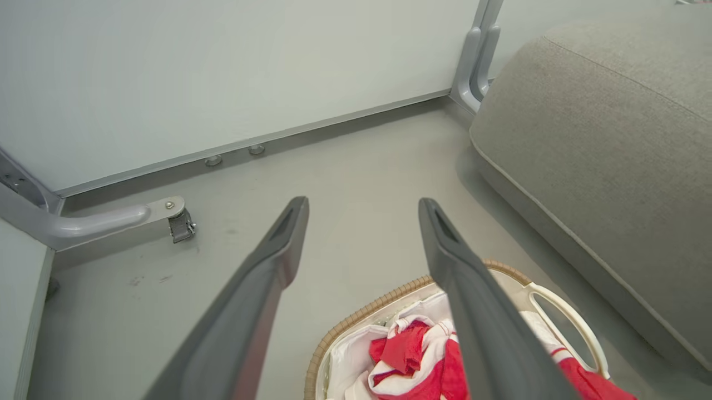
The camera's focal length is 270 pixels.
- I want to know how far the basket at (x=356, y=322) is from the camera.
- 303mm.
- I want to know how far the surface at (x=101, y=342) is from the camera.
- 400mm.
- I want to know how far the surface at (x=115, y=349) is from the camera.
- 396mm.
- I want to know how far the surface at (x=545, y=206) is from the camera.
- 439mm.
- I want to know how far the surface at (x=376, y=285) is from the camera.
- 475mm.
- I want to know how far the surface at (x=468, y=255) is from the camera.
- 80mm.
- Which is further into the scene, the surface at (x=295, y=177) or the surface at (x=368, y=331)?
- The surface at (x=295, y=177).
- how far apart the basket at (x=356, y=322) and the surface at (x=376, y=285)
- 176mm.
